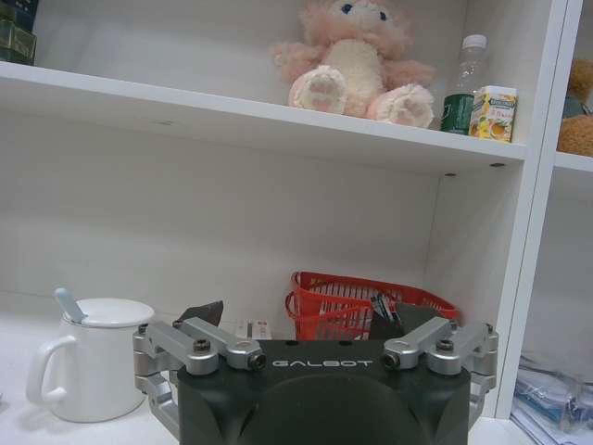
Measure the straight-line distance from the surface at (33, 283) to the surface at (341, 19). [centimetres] 70 centimeters
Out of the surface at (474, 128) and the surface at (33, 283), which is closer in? The surface at (474, 128)
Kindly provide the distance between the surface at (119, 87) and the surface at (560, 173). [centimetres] 57 centimeters
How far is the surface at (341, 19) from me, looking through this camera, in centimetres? 55 centimeters
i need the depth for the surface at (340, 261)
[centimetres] 68 centimeters
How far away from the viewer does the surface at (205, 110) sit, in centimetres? 43 centimeters
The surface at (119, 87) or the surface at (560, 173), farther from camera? The surface at (560, 173)
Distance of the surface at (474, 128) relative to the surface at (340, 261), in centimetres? 32 centimeters
